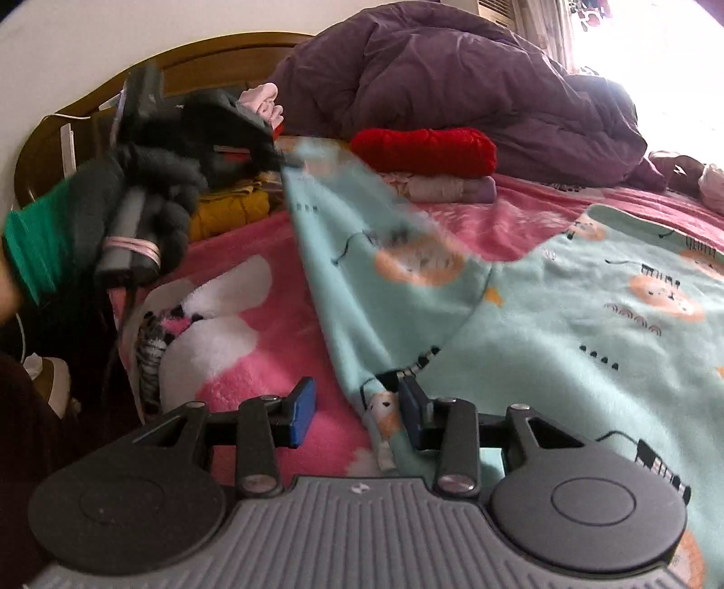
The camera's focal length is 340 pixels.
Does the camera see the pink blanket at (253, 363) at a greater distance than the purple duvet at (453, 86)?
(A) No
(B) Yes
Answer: (A)
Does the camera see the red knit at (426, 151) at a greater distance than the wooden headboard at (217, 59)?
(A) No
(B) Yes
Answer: (A)
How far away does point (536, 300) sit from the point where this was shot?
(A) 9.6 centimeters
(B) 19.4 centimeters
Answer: (B)
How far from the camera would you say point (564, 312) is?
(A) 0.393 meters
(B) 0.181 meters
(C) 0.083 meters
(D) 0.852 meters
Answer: (B)
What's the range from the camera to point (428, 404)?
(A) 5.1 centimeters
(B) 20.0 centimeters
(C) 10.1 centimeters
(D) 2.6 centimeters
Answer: (C)
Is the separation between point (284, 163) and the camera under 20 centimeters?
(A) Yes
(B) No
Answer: (B)
